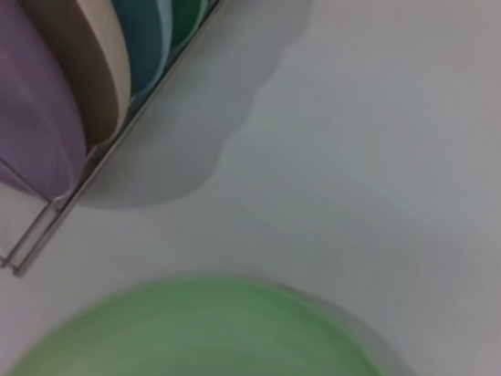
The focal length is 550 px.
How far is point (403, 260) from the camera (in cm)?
25.5
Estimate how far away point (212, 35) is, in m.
0.347
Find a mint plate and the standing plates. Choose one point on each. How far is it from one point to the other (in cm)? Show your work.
Mint plate: pixel (201, 365), depth ≈ 24.2 cm
Standing plates: pixel (82, 72), depth ≈ 22.9 cm
Offset in the image plane ≈ 13.3 cm
Depth offset = 24.2 − 22.9 = 1.3 cm
Straight-line distance = √(offset in the image plane² + depth offset²) = √(13.3² + 1.3²) = 13.4 cm
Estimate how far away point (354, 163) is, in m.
0.285
